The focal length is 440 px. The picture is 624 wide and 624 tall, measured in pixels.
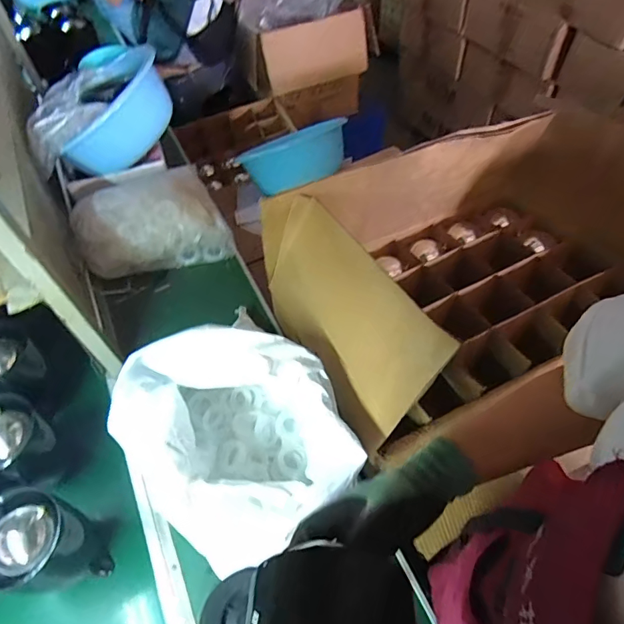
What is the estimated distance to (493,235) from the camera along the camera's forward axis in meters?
1.02

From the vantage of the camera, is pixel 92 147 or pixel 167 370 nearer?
pixel 167 370

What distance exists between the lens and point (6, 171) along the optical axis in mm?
859

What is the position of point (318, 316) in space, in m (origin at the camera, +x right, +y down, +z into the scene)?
(0.011, 0.011, 0.776)

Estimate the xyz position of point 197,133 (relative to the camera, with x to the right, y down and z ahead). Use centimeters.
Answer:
(-47.0, -71.9, 182.3)

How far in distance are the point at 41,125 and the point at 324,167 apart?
0.74m

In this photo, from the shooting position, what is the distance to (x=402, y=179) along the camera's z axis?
89.1 cm

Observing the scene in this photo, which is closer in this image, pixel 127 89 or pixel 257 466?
pixel 257 466

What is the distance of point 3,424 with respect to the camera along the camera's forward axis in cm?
68.1

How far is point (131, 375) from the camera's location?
706 mm

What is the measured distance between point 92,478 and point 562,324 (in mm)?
974

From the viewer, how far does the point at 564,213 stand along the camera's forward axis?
990 millimetres

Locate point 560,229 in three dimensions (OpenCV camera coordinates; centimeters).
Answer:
(56.3, -18.2, 102.2)

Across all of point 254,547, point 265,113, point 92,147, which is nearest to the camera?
point 254,547

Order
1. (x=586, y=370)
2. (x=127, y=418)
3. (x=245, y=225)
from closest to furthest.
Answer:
(x=586, y=370) < (x=127, y=418) < (x=245, y=225)

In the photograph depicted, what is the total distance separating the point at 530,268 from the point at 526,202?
0.18 metres

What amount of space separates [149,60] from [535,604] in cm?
127.8

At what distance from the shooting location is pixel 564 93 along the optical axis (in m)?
1.67

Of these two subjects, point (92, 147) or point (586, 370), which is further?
point (92, 147)

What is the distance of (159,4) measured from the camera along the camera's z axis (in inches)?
65.18

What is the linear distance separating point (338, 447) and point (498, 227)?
72.1cm

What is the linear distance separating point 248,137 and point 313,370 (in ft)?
4.80

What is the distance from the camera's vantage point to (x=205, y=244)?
1.08 metres
